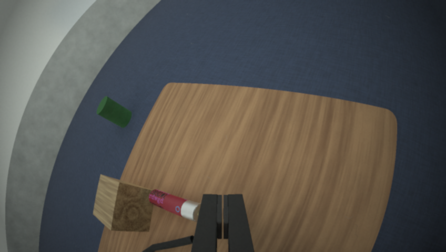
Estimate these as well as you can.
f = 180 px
[request] What distance separates the cylinder located at (114, 112) from the camera? (in m)
[reply] About 0.205 m
[request] the depth at the cube located at (122, 205)? (in m)
[reply] About 0.116 m
[request] need distance the cube located at (122, 205) to the surface at (77, 205)
(in m)
[reply] About 0.240 m
[request] how far is it the battery located at (175, 204) to the cylinder located at (114, 112)
(in m)
[reply] About 0.160 m
[request] How much distance separates the camera from the battery located at (175, 204)? (in m)
[reply] About 0.118 m
[request] Distance, the surface at (206, 179) to the surface at (140, 68)? (in m)
[reply] About 0.261 m
[request] Are the camera and the surface at (140, 68) separated by more than 0.5 m? Yes or no?
[reply] No
[request] How far away does the surface at (112, 65) sit from the point where this was shot? (in m)
[reply] About 0.430 m
